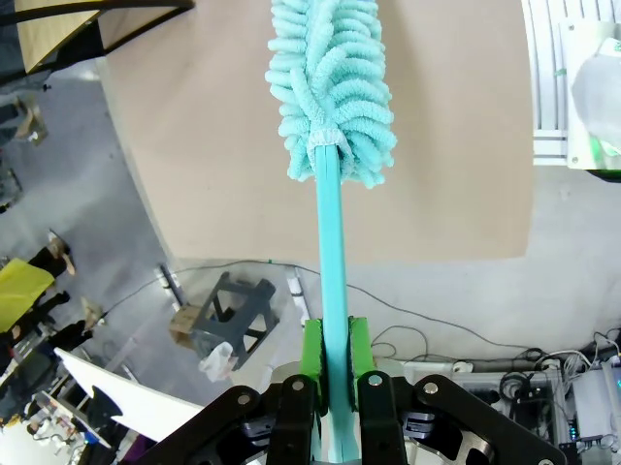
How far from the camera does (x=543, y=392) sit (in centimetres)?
132.4

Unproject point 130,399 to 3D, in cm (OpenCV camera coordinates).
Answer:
(-81.9, 71.8, 131.2)

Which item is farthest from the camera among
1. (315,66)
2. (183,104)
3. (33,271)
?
(33,271)

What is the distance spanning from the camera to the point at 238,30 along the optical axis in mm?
384

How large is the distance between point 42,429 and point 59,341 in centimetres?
160.7

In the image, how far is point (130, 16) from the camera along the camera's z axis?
40.9 centimetres

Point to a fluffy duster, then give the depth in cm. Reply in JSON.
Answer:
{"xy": [330, 87], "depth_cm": 13.9}

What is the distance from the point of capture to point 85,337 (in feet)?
9.901

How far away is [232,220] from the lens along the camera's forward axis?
1.783 ft

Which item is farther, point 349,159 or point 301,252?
point 301,252

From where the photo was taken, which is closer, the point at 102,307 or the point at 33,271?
the point at 33,271

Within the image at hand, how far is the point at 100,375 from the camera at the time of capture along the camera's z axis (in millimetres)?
1308

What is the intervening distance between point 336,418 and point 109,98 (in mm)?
1930

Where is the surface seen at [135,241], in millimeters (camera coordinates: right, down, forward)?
(-1151, 18, 2076)

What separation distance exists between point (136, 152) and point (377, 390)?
577mm

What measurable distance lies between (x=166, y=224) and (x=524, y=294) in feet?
4.794

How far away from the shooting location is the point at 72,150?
1815mm

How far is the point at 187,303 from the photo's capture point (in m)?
2.208
